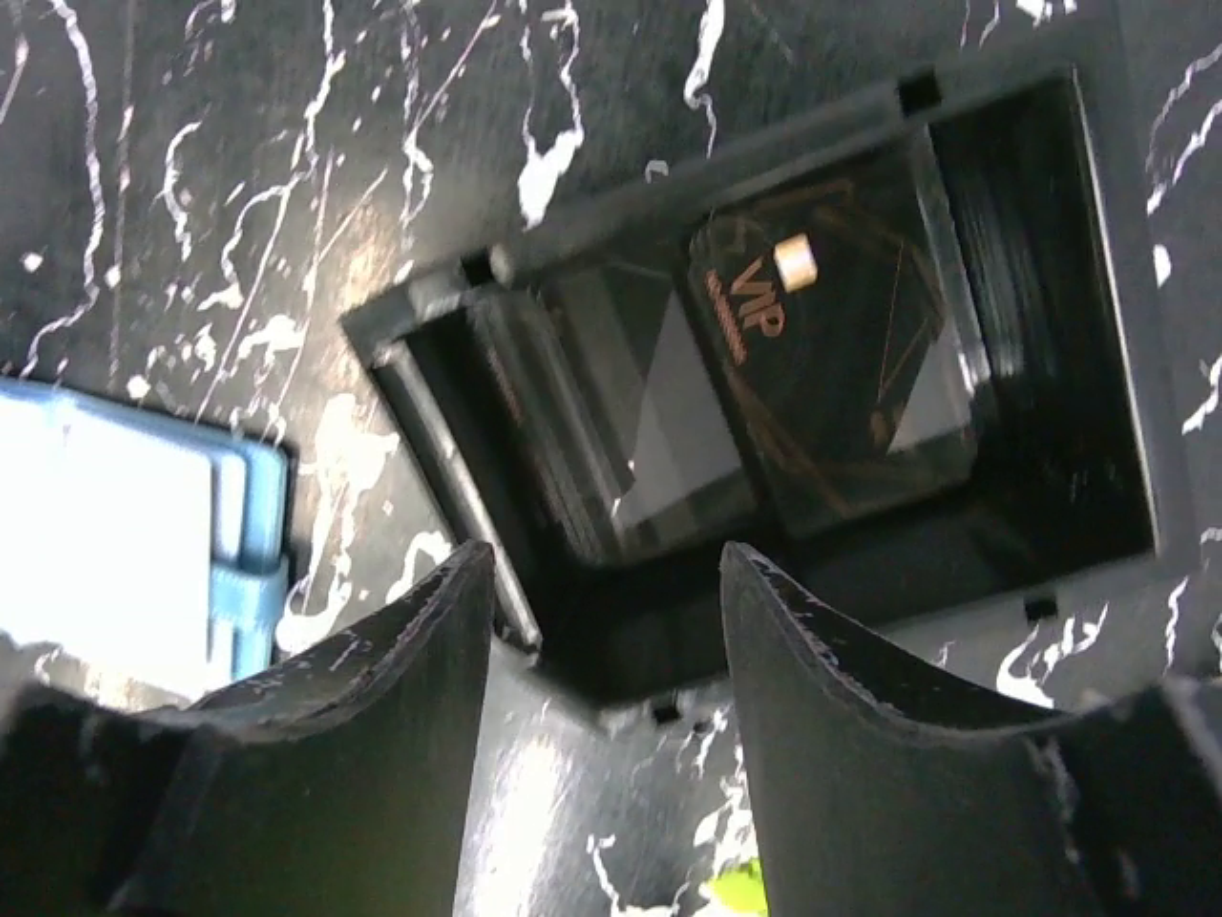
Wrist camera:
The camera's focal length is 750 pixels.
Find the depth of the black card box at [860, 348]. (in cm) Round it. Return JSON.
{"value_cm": 22}
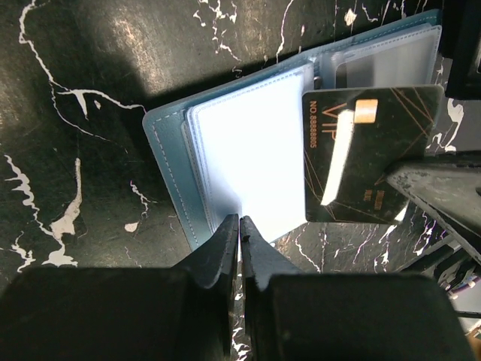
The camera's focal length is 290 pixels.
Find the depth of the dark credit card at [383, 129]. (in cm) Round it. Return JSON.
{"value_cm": 13}
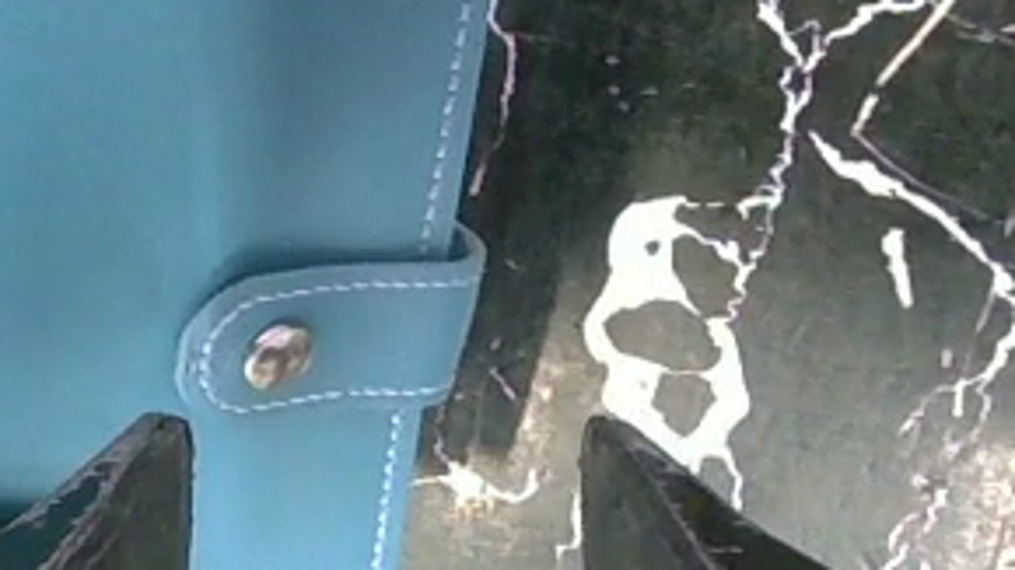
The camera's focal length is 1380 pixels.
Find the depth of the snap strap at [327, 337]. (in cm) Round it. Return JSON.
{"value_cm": 17}
